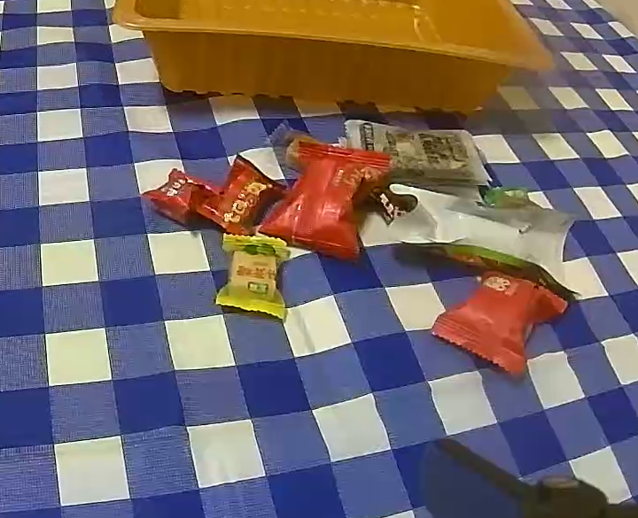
Locate a yellow-green candy and estimate the distance from the camera (metres). It may not be in the frame, in which case answer "NOT_FOUND".

(254, 277), 0.314 m

Give the pixel coordinates of a silver pouch. It may not be in the frame, in which case answer "NOT_FOUND".

(502, 233)

The spot at (191, 390) and the spot at (245, 227): how much farther off is the second one, in metres?

0.065 m

Depth estimate for the spot at (626, 468), please. [metres]

0.287 m

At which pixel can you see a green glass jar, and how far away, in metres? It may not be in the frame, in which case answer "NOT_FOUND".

NOT_FOUND

